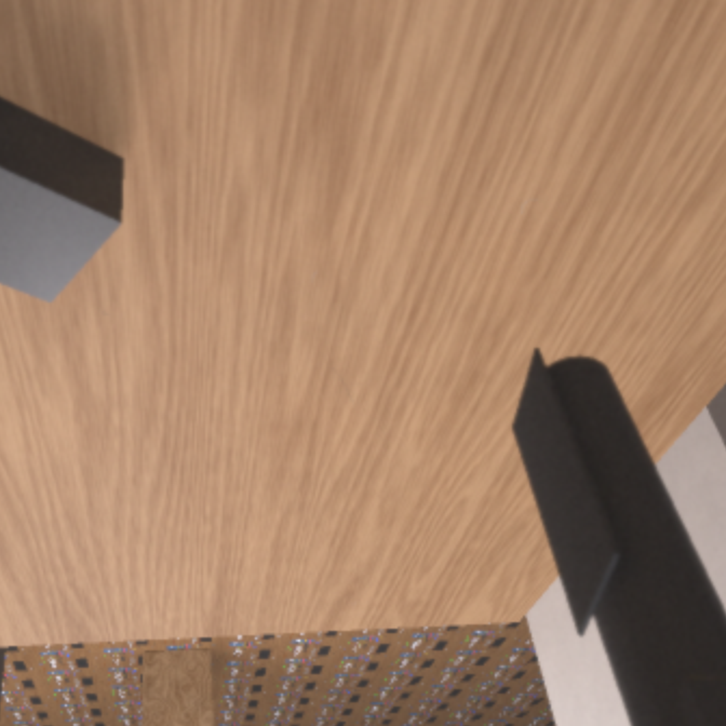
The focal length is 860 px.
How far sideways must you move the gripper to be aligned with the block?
Left 42 millimeters.
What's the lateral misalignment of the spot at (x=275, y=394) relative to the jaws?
Right 7 millimeters.
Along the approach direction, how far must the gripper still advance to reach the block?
~47 millimeters.
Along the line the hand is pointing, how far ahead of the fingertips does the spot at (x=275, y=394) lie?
~93 millimeters.
